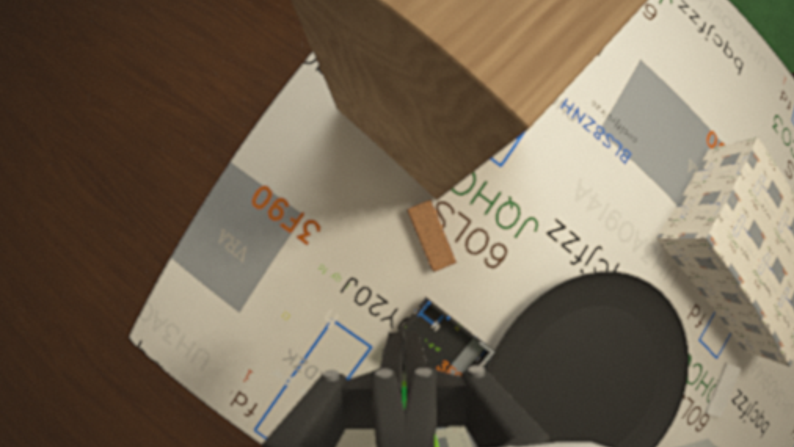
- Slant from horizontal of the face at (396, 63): 90 deg
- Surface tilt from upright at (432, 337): 90 deg
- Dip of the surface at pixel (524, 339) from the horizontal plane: 16 deg
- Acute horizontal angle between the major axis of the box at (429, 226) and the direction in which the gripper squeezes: 69 deg
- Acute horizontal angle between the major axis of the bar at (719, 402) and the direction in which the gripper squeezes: 69 deg
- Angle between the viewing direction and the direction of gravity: 2 deg
